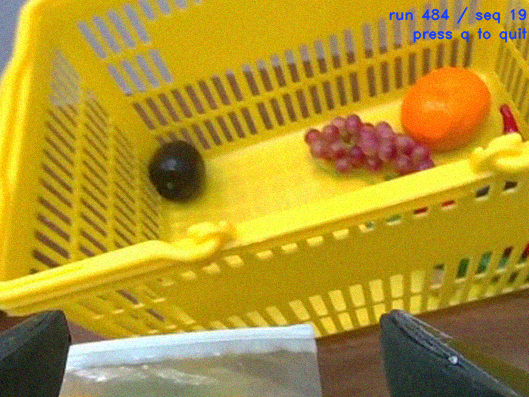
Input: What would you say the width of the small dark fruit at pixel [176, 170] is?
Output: about 60 millimeters
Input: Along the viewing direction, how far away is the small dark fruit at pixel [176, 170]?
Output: about 572 millimeters
